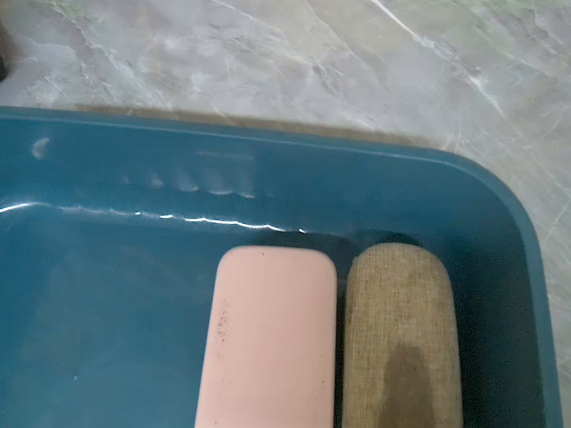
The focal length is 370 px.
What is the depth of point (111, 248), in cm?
24.5
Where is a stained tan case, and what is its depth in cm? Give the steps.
Pixel: (402, 416)
Opposite edges: (343, 418), (461, 419)
Size in the image = √((461 - 343)² + (419 - 418)²) = 118 px
Actual size ≈ 5.9 cm
Distance from the camera = focal length · actual size / size in the image = 370 · 5.9 / 118 = 18.5 cm
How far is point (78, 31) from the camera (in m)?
0.323
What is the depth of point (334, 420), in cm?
20.1
